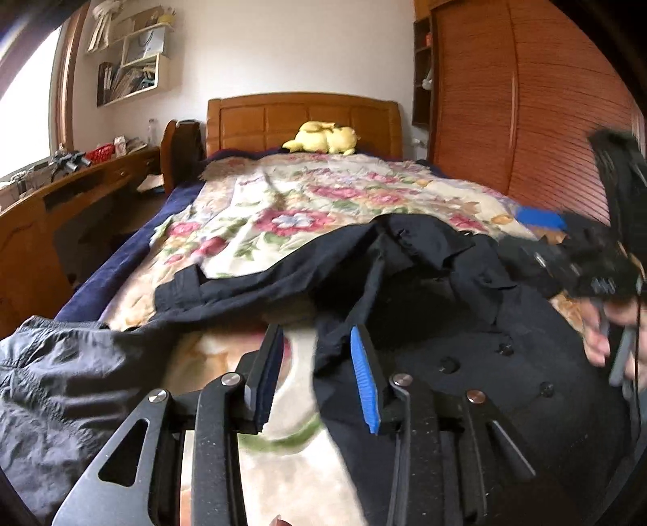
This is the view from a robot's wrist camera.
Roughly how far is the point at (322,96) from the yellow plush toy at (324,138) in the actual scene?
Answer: Around 425mm, point to point.
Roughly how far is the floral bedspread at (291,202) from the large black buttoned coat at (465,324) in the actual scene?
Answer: Around 601mm, point to point.
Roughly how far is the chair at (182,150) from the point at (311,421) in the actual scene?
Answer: Around 1250mm, point to point.
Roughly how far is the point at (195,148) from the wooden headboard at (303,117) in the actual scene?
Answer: Around 750mm, point to point.
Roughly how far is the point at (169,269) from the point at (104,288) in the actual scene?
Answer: Around 141mm, point to point.
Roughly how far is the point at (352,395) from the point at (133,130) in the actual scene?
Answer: Around 2125mm, point to point.
